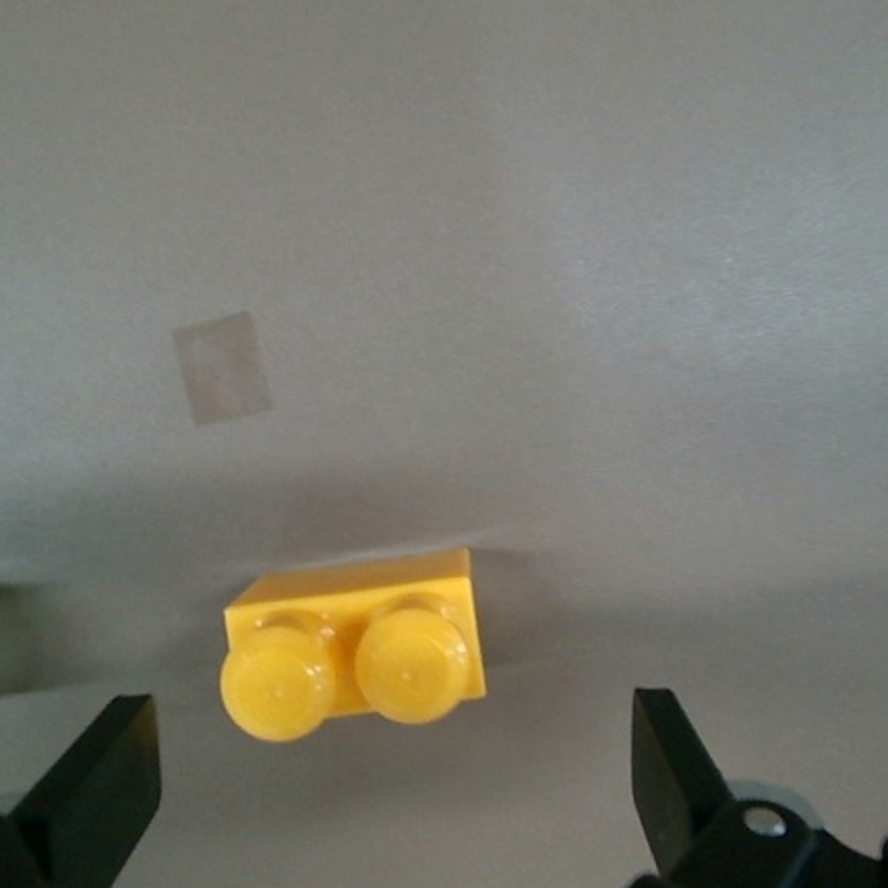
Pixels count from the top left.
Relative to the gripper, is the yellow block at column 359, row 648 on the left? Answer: Yes
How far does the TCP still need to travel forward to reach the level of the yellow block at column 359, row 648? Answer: Around 0.9 in
